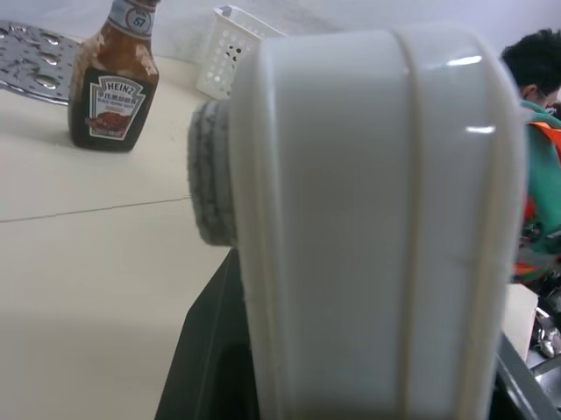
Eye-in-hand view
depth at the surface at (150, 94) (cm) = 38
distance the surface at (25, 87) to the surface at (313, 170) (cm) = 51
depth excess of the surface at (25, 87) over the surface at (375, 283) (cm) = 36
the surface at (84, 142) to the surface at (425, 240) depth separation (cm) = 34
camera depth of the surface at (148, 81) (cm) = 38
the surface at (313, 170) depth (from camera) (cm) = 5
